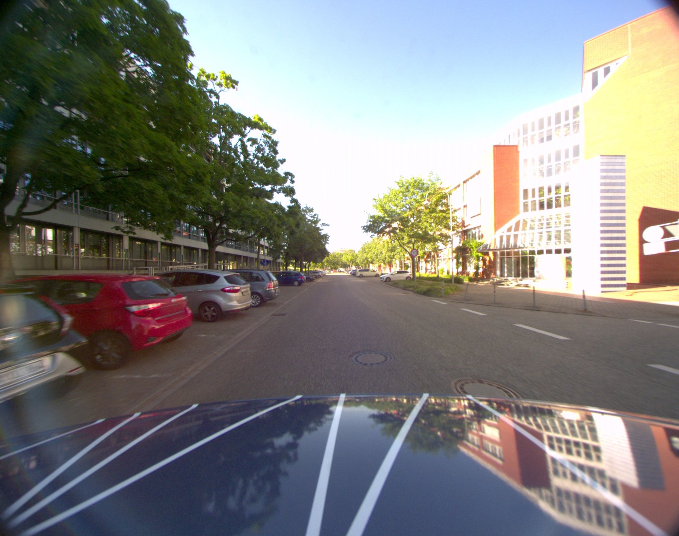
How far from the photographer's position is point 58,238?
55.4 ft

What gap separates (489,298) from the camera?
1385cm

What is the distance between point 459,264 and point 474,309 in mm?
24901

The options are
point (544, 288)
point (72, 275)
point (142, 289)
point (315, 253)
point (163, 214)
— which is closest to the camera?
point (142, 289)

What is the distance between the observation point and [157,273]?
2426 centimetres

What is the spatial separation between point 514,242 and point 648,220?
9.31 m

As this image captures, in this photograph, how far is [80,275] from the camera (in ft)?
59.2

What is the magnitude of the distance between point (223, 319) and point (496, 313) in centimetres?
985

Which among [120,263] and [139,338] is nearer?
[139,338]

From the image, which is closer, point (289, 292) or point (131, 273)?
point (289, 292)

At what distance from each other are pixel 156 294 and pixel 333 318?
5.16m

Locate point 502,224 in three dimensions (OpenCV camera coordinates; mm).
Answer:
(17957, -4738, 26659)

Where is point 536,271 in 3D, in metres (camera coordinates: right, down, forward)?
(19.31, 0.37, 23.74)

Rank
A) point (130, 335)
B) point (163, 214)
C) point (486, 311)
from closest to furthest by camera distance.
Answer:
point (130, 335)
point (163, 214)
point (486, 311)

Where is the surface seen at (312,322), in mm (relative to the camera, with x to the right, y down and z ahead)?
(-865, 1762, 7933)

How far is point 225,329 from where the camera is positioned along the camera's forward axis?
719cm

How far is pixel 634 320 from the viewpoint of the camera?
843 centimetres

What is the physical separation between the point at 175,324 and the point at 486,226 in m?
31.5

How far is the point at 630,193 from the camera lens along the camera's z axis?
17511 millimetres

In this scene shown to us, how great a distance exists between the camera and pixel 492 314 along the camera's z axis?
9449mm

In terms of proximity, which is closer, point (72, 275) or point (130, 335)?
point (130, 335)

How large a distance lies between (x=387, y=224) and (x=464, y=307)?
12075 mm

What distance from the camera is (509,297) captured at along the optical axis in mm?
14153
